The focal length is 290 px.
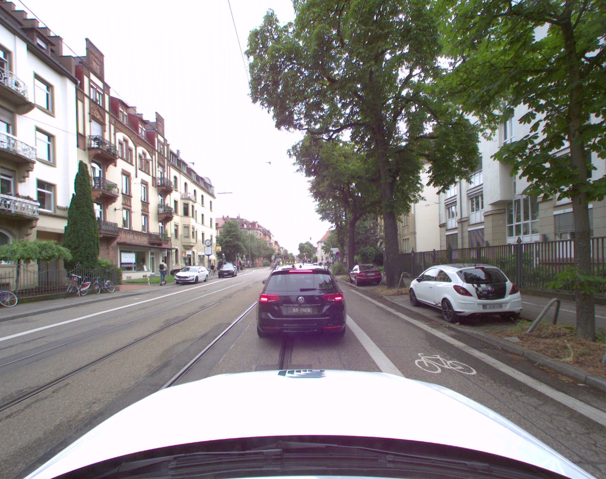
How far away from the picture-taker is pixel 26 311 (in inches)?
388

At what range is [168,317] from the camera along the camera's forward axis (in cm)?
824

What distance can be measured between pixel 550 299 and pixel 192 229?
44.3m

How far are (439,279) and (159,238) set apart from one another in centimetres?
3341

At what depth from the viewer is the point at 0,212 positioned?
50.0 feet

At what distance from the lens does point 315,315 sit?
196 inches

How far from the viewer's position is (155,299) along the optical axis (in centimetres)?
1311

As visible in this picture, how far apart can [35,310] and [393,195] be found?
15.7 m

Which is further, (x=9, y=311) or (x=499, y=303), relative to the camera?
(x=9, y=311)

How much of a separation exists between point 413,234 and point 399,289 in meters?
26.5

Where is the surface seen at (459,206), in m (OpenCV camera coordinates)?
(14.10, -2.89, 26.51)

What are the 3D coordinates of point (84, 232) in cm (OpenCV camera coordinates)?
(-1216, -38, 1578)

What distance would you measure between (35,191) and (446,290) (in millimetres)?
24872

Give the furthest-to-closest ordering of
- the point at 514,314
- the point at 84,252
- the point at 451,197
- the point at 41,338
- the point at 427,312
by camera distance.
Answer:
1. the point at 451,197
2. the point at 84,252
3. the point at 427,312
4. the point at 514,314
5. the point at 41,338

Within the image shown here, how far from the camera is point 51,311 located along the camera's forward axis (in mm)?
10167

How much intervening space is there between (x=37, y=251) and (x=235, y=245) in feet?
208

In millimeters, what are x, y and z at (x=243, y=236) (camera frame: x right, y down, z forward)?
(-16423, -537, 78888)

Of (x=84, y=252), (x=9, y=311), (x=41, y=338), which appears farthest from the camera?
(x=84, y=252)

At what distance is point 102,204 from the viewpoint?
83.8ft

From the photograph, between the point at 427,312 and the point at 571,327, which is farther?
the point at 427,312

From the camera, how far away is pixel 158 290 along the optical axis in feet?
62.3

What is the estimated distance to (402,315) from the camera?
8.27 metres

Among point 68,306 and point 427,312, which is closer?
point 427,312
